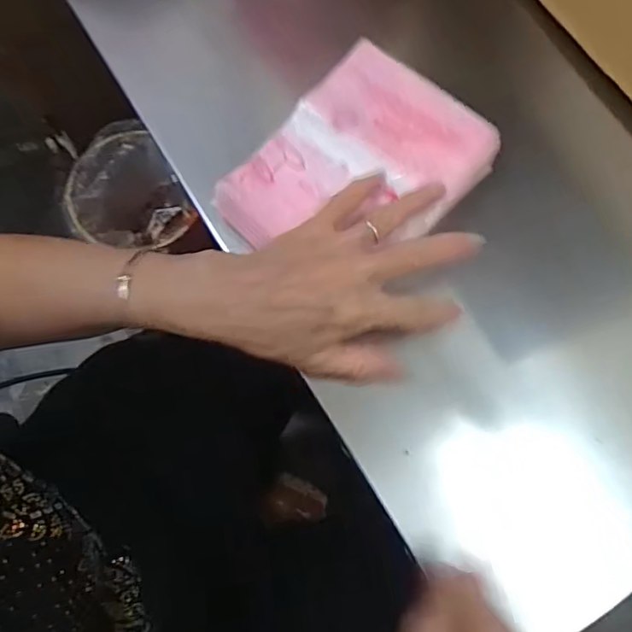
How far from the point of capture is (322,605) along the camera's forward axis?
1.631ft

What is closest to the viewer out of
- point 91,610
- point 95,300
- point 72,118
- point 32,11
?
point 91,610

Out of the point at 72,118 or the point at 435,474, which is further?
the point at 72,118

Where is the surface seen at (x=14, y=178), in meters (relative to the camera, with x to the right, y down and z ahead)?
(-0.575, -0.261, 1.053)

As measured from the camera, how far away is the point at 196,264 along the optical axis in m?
0.33

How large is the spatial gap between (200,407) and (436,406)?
438mm

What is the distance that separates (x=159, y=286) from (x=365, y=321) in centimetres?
12.7

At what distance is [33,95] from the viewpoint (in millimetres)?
900

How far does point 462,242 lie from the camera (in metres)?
0.35

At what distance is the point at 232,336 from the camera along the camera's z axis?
333 mm

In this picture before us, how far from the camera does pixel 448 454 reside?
83.3 centimetres

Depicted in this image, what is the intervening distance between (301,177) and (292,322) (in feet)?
0.37

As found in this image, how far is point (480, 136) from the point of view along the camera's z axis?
382 millimetres

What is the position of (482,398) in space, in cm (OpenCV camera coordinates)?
(24.5, 12.2, 81.7)

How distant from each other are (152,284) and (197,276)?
0.03 meters

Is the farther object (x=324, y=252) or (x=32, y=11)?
(x=32, y=11)

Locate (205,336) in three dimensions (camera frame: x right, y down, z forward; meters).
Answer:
(-0.067, 0.013, 0.334)

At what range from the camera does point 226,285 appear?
1.072 ft

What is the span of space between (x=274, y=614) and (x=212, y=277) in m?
0.34

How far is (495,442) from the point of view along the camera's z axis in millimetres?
806

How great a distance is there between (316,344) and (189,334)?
7.7cm

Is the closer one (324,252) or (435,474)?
(324,252)

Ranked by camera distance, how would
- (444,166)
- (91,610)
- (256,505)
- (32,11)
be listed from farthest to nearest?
(32,11) > (256,505) > (444,166) > (91,610)
